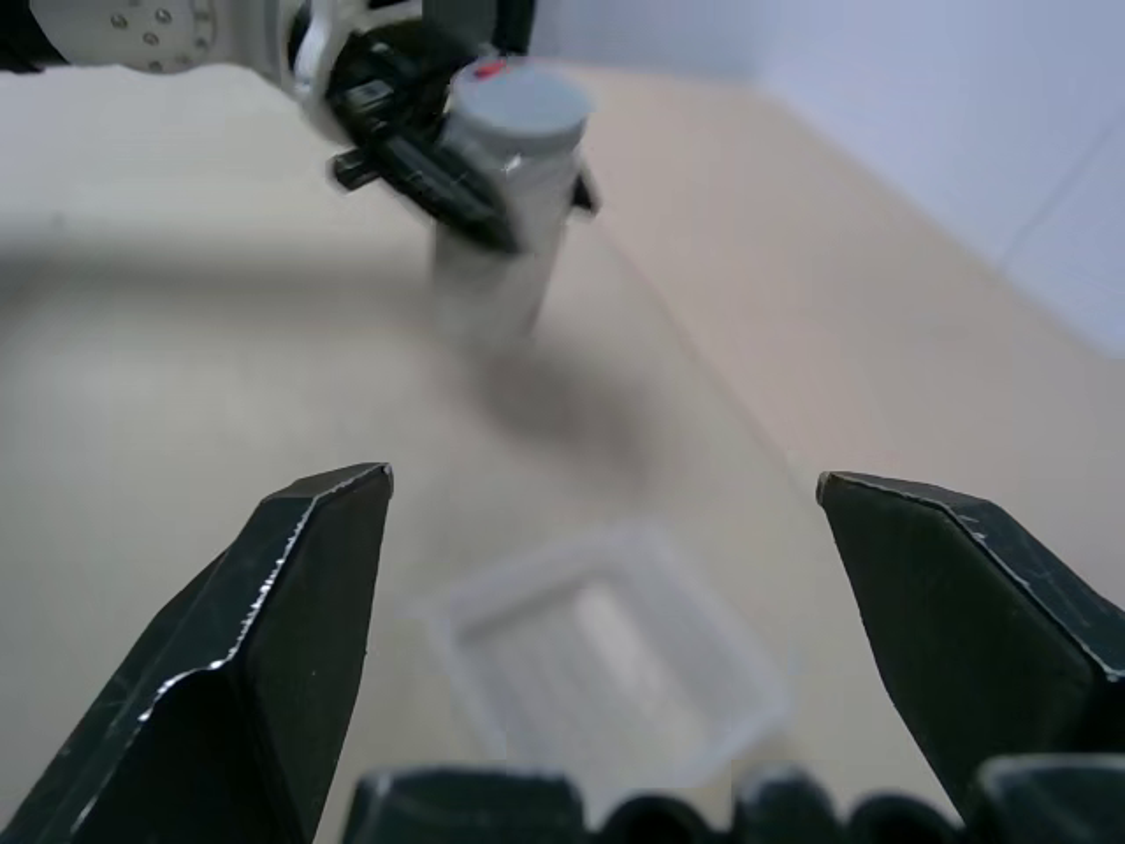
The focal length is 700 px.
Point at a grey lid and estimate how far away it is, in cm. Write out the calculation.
Position in the image: (521, 106)
Endpoints: (452, 90), (586, 119)
Size in pixels = sqrt((586 - 452)^2 + (119 - 90)^2) = 137 px
True size ≈ 5.1 cm
Distance = focal length * true size / size in pixels = 700 * 5.1 / 137 = 26.1 cm
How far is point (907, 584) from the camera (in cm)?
8.1
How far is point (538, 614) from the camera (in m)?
0.282
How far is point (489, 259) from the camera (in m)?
0.286
